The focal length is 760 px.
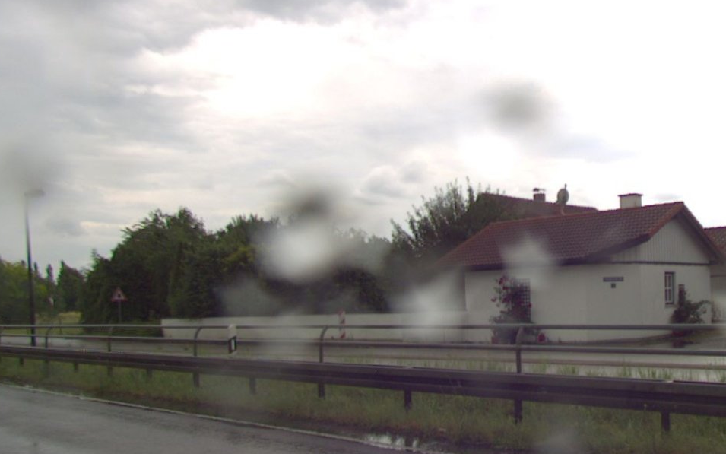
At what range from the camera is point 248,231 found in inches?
1794

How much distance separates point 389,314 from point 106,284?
24.5m

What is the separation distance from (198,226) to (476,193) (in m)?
24.8

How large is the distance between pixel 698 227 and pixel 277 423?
66.5ft

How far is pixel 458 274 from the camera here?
28.7 m

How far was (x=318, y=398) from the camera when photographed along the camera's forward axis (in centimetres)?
1207

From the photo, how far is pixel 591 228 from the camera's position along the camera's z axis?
2678 centimetres

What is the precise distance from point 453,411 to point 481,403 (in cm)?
45

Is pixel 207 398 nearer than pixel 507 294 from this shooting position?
Yes

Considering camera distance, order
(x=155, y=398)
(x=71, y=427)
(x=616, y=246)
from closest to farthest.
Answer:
(x=71, y=427)
(x=155, y=398)
(x=616, y=246)

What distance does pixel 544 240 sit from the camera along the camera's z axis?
27315mm

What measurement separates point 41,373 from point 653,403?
638 inches

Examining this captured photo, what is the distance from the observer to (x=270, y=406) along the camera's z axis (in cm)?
1184

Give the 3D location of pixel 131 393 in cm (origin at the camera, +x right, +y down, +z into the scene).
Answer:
(-435, 312, 1516)

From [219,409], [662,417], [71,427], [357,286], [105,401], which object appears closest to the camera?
[662,417]

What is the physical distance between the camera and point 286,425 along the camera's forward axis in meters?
11.2

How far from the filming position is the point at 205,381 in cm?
1587

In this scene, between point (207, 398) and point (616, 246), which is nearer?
point (207, 398)

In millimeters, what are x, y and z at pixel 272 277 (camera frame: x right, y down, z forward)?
(-3667, 2065, 32726)

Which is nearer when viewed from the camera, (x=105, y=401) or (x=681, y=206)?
(x=105, y=401)

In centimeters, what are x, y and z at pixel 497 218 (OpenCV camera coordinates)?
(601, -38, 3353)

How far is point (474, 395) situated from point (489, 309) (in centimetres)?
1898

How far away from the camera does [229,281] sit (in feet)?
115
